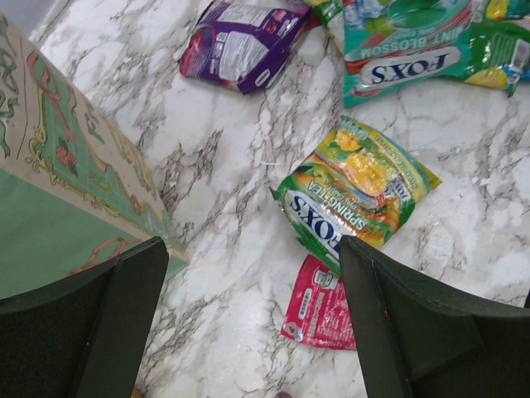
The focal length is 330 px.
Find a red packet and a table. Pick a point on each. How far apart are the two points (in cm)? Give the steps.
Red packet: pixel (319, 307), depth ≈ 33.0 cm
Table: pixel (252, 249), depth ≈ 36.7 cm
Difference across the image ≈ 8.8 cm
Depth difference = 36.7 − 33.0 = 3.7 cm
Straight-line distance = √(difference across the image² + depth difference²) = √(8.8² + 3.7²) = 9.5 cm
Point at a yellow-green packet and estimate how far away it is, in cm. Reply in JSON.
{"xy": [356, 191], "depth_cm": 33.8}
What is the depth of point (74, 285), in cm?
8.8
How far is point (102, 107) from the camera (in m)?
0.442
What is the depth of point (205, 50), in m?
0.394
